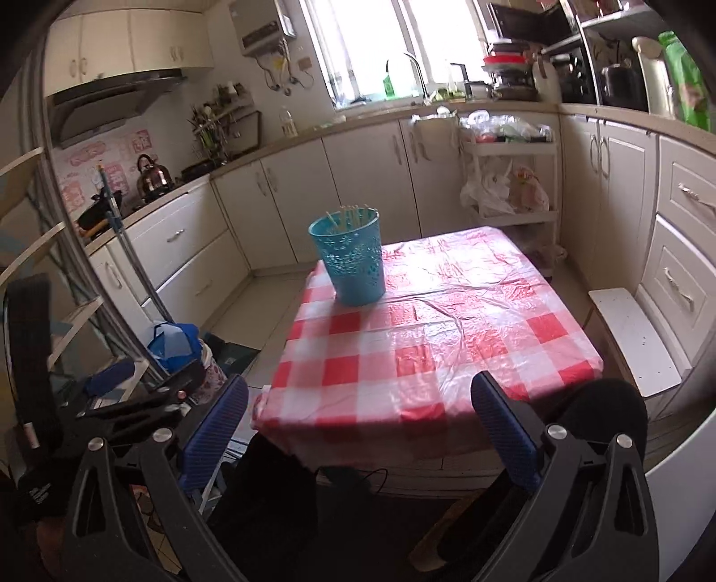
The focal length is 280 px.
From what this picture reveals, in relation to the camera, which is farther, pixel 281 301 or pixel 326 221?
pixel 281 301

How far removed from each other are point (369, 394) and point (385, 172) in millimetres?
1117

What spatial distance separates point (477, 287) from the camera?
1.642ft

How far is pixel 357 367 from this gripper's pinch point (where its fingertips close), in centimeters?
29.2

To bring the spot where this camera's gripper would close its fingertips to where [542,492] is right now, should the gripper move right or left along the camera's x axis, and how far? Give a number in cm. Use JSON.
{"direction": "right", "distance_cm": 4.5}

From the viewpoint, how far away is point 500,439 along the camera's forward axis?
0.276 ft

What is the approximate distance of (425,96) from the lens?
124.1cm

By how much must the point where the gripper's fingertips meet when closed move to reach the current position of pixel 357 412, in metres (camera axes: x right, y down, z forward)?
(-0.004, 0.112, 0.214)

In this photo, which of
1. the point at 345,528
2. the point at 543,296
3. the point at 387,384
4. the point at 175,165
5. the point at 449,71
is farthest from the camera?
the point at 175,165

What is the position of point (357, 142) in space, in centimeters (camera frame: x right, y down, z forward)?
(-1.2, -73.4, 113.7)

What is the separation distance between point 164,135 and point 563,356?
98.72 inches

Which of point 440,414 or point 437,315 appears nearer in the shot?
point 440,414

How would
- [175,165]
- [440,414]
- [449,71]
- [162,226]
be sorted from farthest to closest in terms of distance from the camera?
[175,165], [449,71], [162,226], [440,414]

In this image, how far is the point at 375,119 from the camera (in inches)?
41.24

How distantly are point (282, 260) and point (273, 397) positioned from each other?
139.5cm

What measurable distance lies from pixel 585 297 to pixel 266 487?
49.31 inches

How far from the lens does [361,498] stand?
59.0cm

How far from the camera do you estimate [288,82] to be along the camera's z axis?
1395mm

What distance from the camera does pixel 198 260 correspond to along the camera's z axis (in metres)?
1.34

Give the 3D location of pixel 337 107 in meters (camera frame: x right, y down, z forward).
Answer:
(-0.148, -1.279, 1.504)

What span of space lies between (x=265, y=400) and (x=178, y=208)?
4.300 feet

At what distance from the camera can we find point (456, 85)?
1.24 metres

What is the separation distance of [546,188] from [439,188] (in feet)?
1.67

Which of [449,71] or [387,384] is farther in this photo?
[449,71]

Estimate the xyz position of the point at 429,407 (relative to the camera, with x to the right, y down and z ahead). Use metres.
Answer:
(0.088, 0.136, 0.322)

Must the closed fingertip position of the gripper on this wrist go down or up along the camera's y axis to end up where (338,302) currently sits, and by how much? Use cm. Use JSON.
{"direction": "up", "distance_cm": 3.1}

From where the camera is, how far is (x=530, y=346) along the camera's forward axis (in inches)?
13.77
